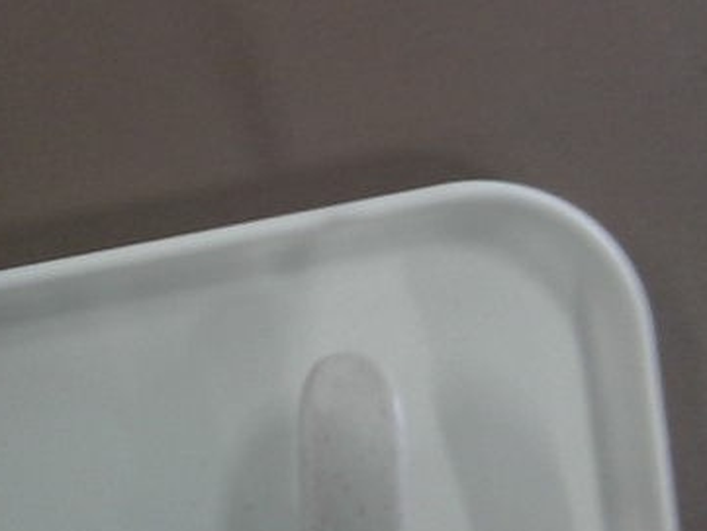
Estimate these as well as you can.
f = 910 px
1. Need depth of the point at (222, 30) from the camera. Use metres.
0.190 metres.
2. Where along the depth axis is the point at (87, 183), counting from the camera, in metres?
About 0.190 metres.
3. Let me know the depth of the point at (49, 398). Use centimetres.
The depth is 18.7 centimetres.
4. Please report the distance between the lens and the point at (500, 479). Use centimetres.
It's roughly 19.5 centimetres from the lens.
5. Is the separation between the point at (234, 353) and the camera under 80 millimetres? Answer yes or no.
No
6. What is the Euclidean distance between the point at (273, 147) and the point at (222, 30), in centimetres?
Somewhere around 2.7 centimetres.
